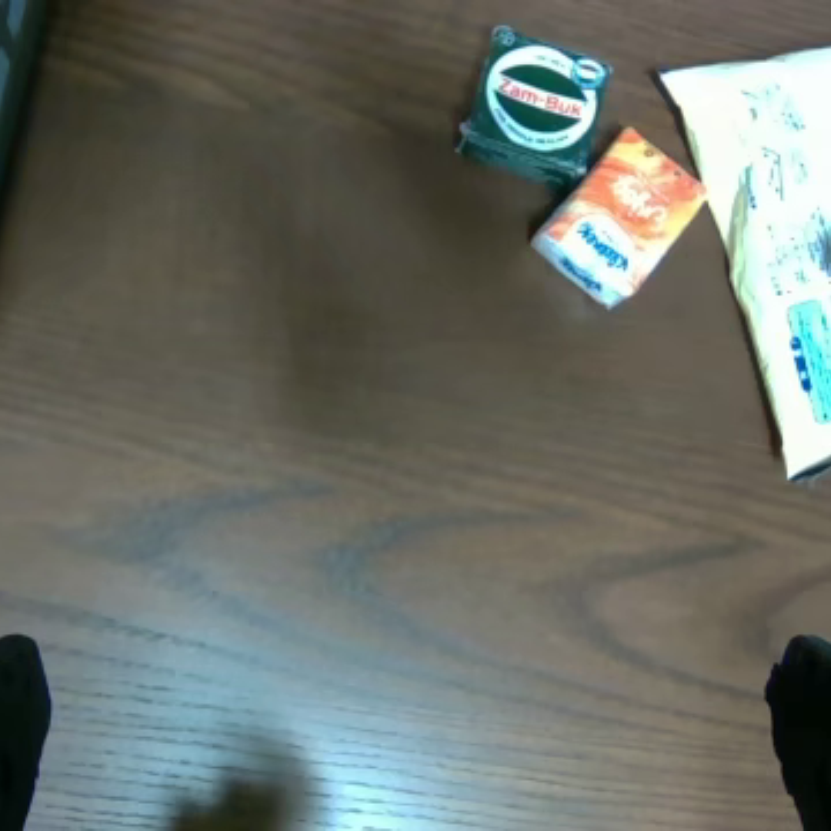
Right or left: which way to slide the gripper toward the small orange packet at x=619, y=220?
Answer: The small orange packet at x=619, y=220? right.
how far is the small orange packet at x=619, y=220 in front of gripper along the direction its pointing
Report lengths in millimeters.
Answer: 291 millimeters in the pointing direction.
